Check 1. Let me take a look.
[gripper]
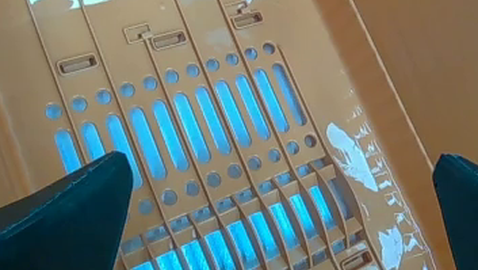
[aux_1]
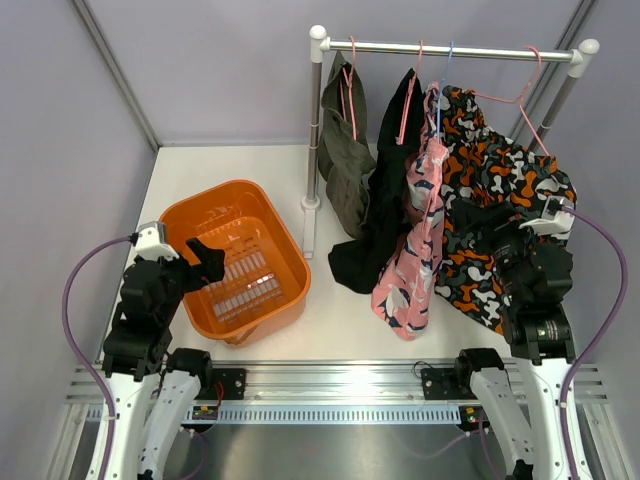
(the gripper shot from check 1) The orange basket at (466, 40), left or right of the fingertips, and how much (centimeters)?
right by 10.6 centimetres
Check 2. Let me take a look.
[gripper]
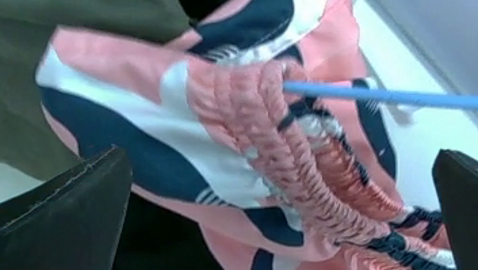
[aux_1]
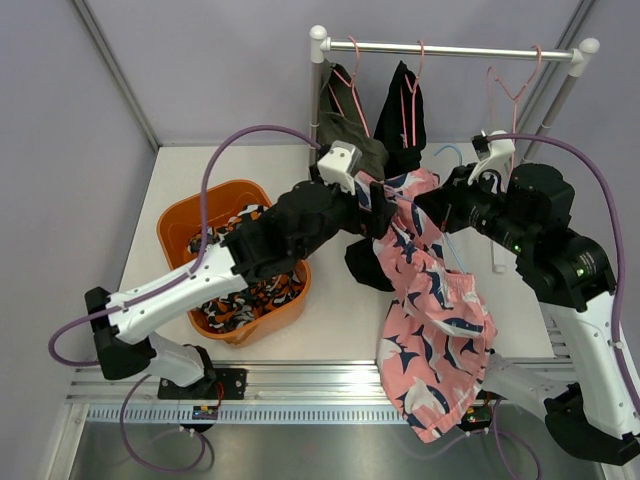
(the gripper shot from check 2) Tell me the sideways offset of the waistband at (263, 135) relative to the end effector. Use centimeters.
left by 0.9 centimetres
